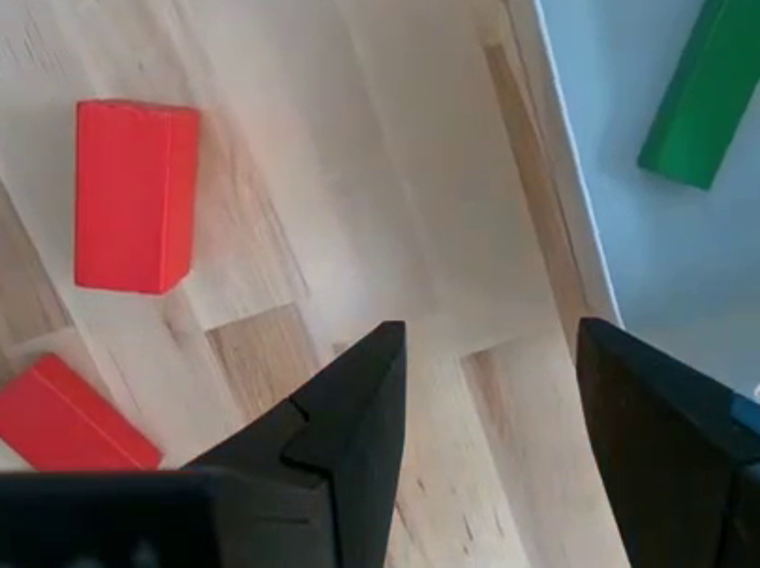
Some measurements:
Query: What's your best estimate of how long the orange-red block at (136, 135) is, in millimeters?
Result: 61
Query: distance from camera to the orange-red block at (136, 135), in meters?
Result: 0.19
